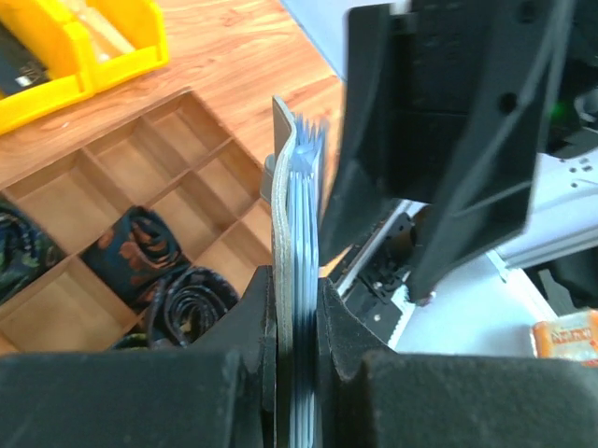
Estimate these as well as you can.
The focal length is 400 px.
Judge whether the credit cards at (307, 205) lies more than 6 cm away from the camera. Yes or no?
Yes
Pixel (4, 265) is less than 23 cm from camera, true? Yes or no?
No
What distance separates pixel (493, 55) from the camera, in centimetres?
15.2
From where this photo was taken, how far away is pixel (229, 327), in centimetres?
9.1
Distance of the grey card holder at (280, 196) from camera < 5 cm? Yes or no?
No
Please give distance of pixel (361, 201) from the grey card holder at (280, 196). Answer in centimetres.
7.7
